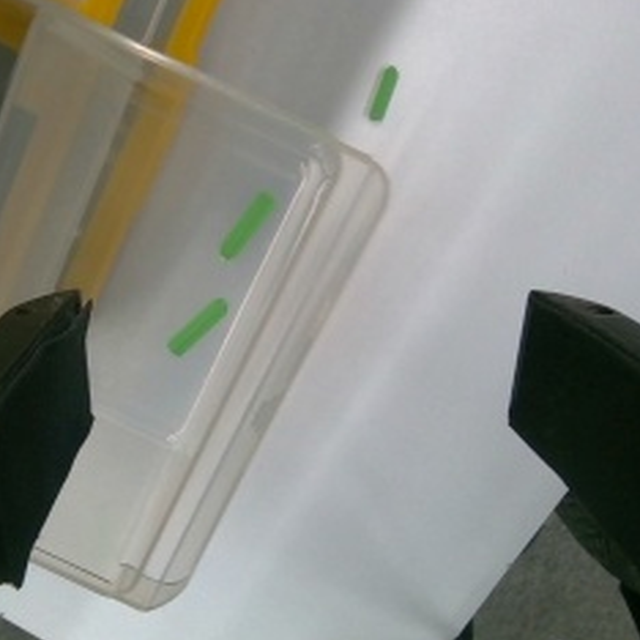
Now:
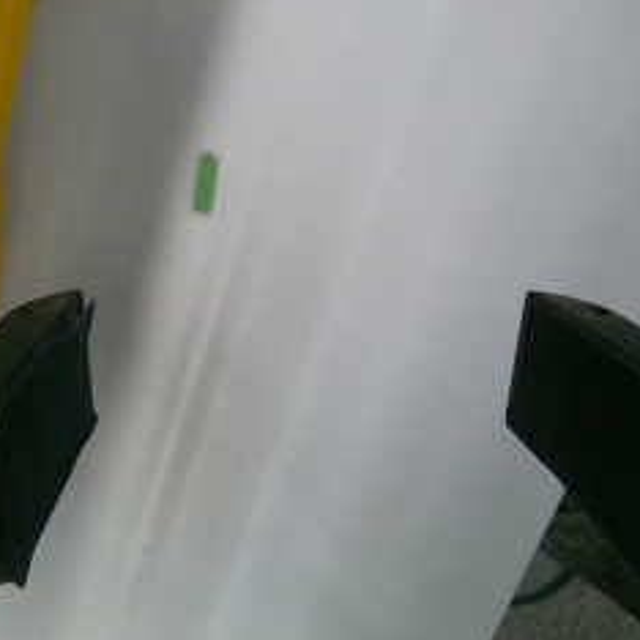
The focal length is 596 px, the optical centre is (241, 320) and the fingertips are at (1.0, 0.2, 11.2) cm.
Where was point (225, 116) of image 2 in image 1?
[411, 37]
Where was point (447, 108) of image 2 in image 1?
[609, 65]
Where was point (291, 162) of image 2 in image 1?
[463, 88]
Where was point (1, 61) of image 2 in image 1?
out of view
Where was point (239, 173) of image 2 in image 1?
[414, 90]
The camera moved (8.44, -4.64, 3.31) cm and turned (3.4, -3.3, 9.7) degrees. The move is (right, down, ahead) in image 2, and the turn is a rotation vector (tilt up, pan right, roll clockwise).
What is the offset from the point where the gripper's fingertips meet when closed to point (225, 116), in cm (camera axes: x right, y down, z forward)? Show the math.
Same point in image 1: (411, 37)
Lens distortion: small
Corrected for the turn = (411, 37) rotated by (-3.4, 3.3, -9.7) degrees = (396, 48)
Disparity in x = 396 - 225 = 171 px
Pixels from centre = 396 - 241 = 155 px
Depth = (focal length · move right - pixels from centre · move ahead) / disparity = (596 · 8.44 - 155 · 3.31) / 171 = (5030.24 - 513.05) / 171 = 4517.19 / 171 = 26.4 cm
Right of the camera = (x - centre x) · depth / focal length = (225 - 241) · 26.4 / 596 = -0.7 cm
Down from the camera = (y - centre y) · depth / focal length = (116 - 320) · 26.4 / 596 = -9.0 cm
Offset = (right, down, depth) - fingertips = (-0.7, -9.0, 26.4) - (1.0, 0.2, 11.2) = (-1.7, -9.2, 15.2) cm
Between the fingers? no
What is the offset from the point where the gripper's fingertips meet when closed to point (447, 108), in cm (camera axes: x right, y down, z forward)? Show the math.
Same point in image 1: (609, 65)
Lens distortion: small
Corrected for the turn = (609, 65) rotated by (-3.4, 3.3, -9.7) degrees = (601, 36)
Disparity in x = 601 - 447 = 154 px
Pixels from centre = 601 - 241 = 360 px
Depth = (focal length · move right - pixels from centre · move ahead) / disparity = (596 · 8.44 - 360 · 3.31) / 154 = (5030.24 - 1191.6) / 154 = 3838.64 / 154 = 24.9 cm
Right of the camera = (x - centre x) · depth / focal length = (447 - 241) · 24.9 / 596 = 8.6 cm
Down from the camera = (y - centre y) · depth / focal length = (108 - 320) · 24.9 / 596 = -8.9 cm
Offset = (right, down, depth) - fingertips = (8.6, -8.9, 24.9) - (1.0, 0.2, 11.2) = (7.6, -9.1, 13.7) cm
Between the fingers? no
